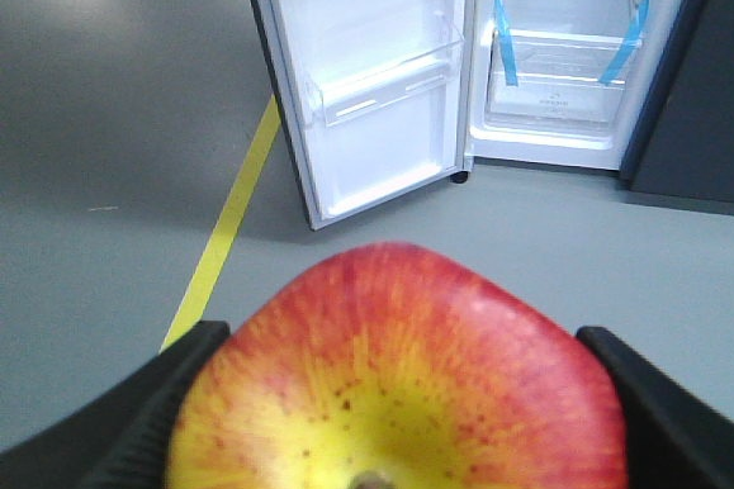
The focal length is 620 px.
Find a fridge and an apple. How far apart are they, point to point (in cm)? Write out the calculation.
Fridge: at (429, 50), depth ≈ 113.9 cm
Apple: at (396, 398), depth ≈ 8.9 cm
Gap in the image plane ≈ 32.8 cm
Depth gap = 113.9 − 8.9 = 105.0 cm
Distance = √(gap in the image plane² + depth gap²) = √(32.8² + 105.0²) = 110.0 cm
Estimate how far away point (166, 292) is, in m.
1.361
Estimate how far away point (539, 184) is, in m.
1.505
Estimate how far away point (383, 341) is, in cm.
9.2
